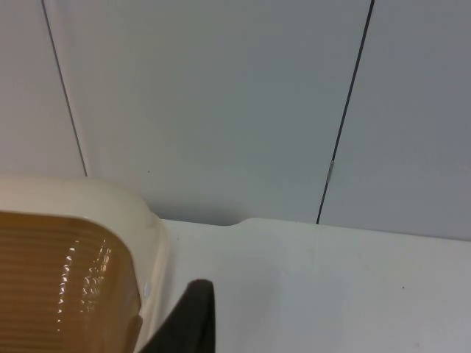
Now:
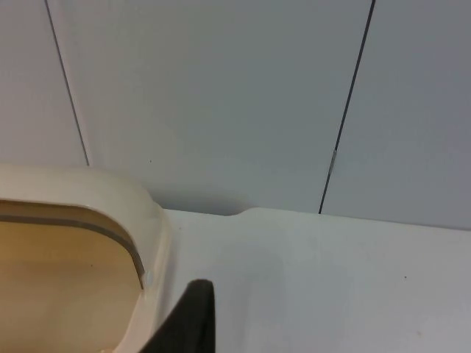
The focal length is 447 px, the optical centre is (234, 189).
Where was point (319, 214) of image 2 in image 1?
[317, 224]
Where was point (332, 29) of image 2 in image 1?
[328, 42]
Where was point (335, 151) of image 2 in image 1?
[332, 161]
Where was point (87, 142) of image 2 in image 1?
[86, 152]
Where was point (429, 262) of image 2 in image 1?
[427, 273]
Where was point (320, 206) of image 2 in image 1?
[318, 216]
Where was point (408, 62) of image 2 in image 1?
[404, 74]
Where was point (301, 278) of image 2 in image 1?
[299, 288]
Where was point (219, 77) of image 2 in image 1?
[217, 89]
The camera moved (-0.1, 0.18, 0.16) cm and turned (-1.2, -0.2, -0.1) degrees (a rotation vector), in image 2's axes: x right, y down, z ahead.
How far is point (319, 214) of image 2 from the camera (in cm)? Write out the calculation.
Match in image 1: (317, 224)
Lens distortion: small
With the camera's turn undone = (317, 224) rotated by (1.2, 0.2, 0.1) degrees = (318, 215)
Parallax in x = 318 − 319 = -1 px, too small to triangulate
Depth ≈ 76.9 cm
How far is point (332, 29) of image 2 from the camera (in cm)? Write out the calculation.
Match in image 1: (328, 42)
Lens distortion: small
With the camera's turn undone = (328, 42) rotated by (1.2, 0.2, 0.1) degrees = (331, 32)
Parallax in y = 32 − 29 = 3 px, too small to triangulate
Depth ≈ 53.0 cm
